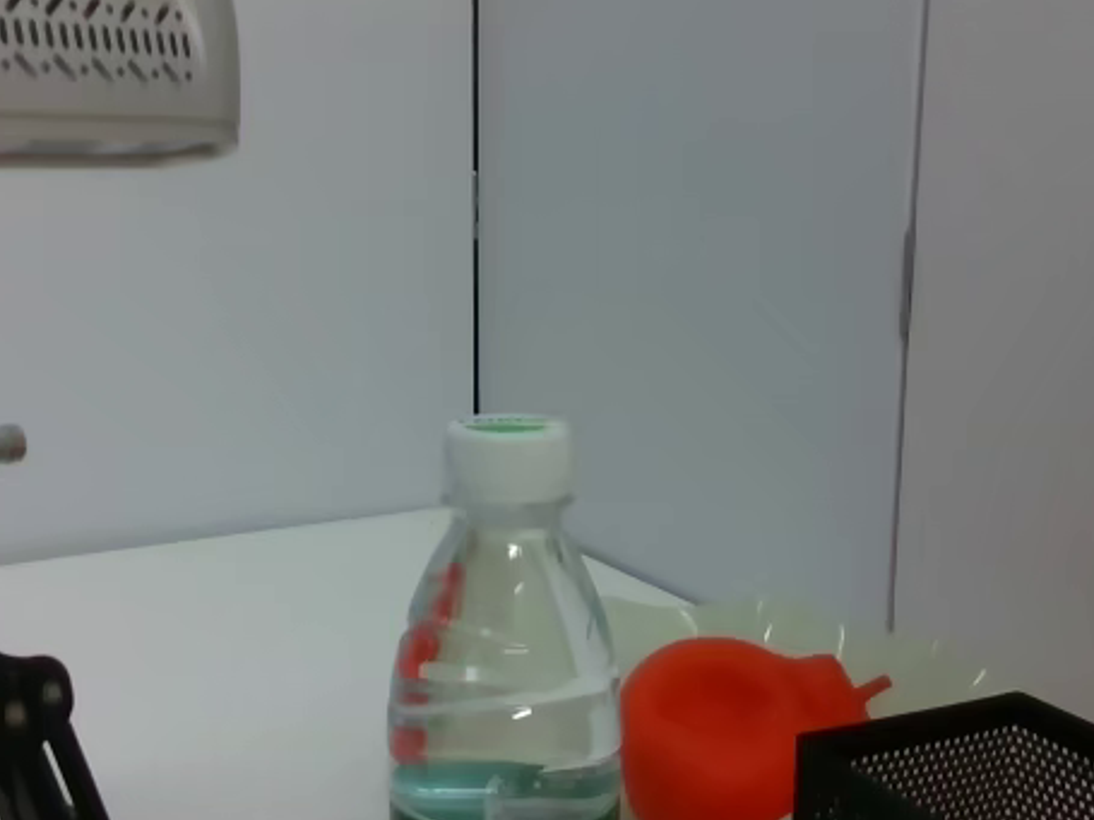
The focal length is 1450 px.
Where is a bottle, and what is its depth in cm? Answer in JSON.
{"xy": [501, 708], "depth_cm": 35.1}
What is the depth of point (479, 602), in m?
0.355
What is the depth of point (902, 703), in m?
0.550
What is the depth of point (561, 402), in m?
0.906
